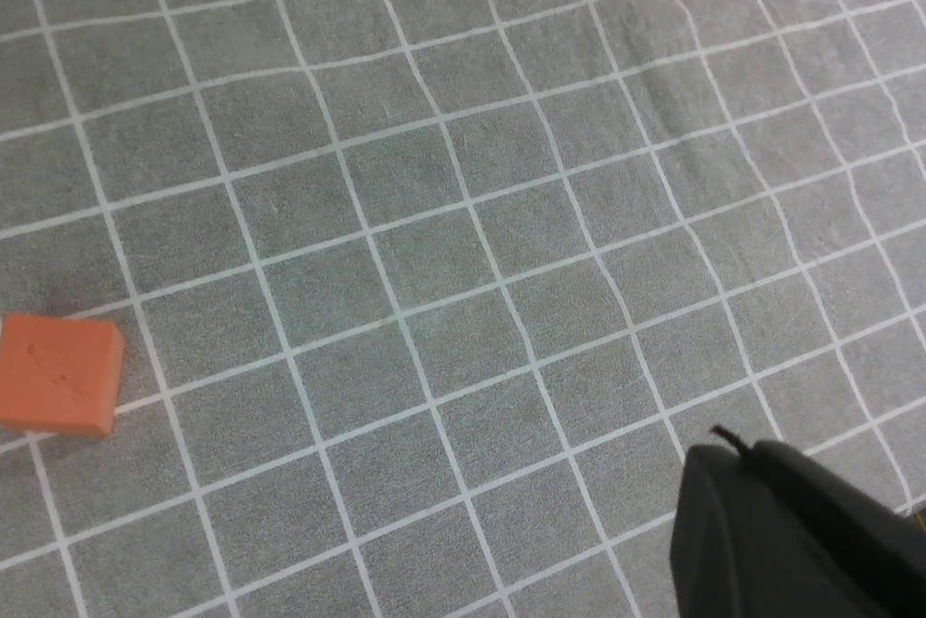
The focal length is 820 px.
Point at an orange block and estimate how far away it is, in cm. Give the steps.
Position in the image: (57, 361)
Edge pixels: (50, 431), (60, 318)
Size in the image = √((60 - 50)² + (431 - 318)²) = 113 px
Physical size ≈ 3.7 cm
Depth = focal length × physical size / size in the image = 820 × 3.7 / 113 = 26.8 cm
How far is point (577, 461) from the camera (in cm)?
34.2
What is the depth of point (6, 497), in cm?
29.0
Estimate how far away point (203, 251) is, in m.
0.33
